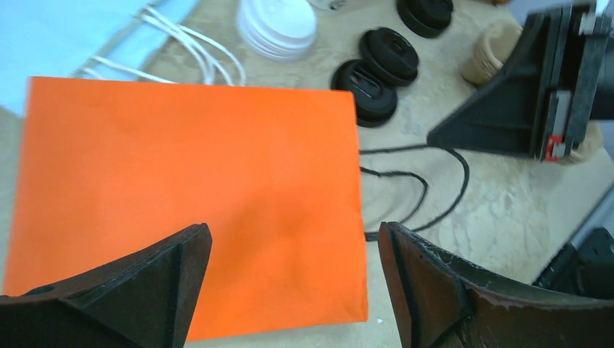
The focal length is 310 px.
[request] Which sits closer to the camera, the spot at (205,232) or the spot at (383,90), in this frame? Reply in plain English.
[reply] In the depth comparison of the spot at (205,232) and the spot at (383,90), the closer one is the spot at (205,232).
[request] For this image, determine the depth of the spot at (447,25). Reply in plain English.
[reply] The scene depth at the spot at (447,25) is 445 mm.
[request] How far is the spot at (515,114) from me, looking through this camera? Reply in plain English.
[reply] The range from the camera to the spot at (515,114) is 230 mm.
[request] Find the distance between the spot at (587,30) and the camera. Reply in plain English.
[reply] The z-distance from the camera to the spot at (587,30) is 181 mm.
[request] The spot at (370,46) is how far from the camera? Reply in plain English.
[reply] The camera is separated from the spot at (370,46) by 366 mm.
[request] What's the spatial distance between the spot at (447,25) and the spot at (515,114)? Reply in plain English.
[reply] A straight line from the spot at (447,25) to the spot at (515,114) would be 279 mm long.
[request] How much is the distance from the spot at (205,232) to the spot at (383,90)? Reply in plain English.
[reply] Going straight from the spot at (205,232) to the spot at (383,90) covers 292 mm.
